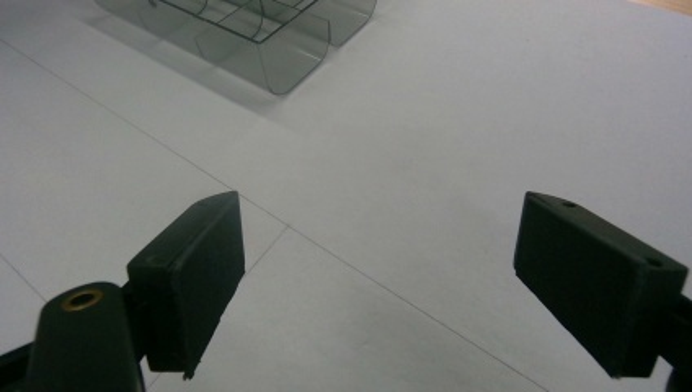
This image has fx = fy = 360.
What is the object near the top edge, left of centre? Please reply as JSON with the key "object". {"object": "clear plastic rack or organizer"}
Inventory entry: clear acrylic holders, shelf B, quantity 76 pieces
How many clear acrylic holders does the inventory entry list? The entry lists 76 pieces.
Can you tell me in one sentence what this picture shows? Two dark gripper fingers reach over a pale, flat surface marked with thin lines, with a clear plastic holder partly in view at the top.
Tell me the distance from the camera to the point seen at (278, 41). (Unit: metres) 0.201 m, roughly.
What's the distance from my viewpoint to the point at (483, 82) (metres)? Depth: 0.233 m.
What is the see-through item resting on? A pale, flat surface
